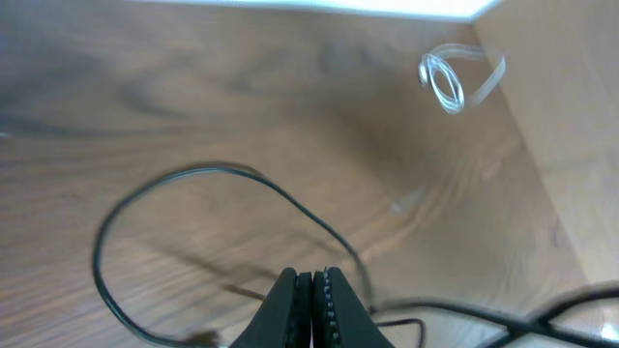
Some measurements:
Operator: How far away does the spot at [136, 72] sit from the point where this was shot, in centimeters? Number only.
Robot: 28.0
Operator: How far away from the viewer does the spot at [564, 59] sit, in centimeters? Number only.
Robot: 66.0
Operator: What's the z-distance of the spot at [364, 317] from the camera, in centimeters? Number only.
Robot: 6.5
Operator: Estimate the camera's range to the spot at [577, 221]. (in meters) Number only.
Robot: 0.728
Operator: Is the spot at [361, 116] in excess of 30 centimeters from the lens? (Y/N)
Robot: Y
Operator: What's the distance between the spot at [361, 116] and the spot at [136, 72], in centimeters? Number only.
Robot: 27.5
